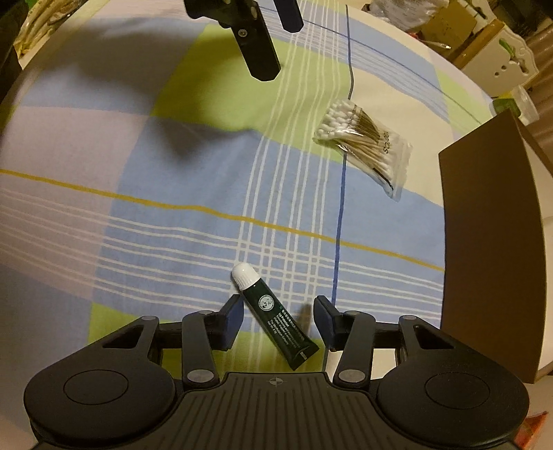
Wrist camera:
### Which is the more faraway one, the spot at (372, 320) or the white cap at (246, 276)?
the white cap at (246, 276)

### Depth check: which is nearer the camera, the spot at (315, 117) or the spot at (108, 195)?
the spot at (108, 195)

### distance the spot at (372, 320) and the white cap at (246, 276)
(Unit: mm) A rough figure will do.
80 millimeters

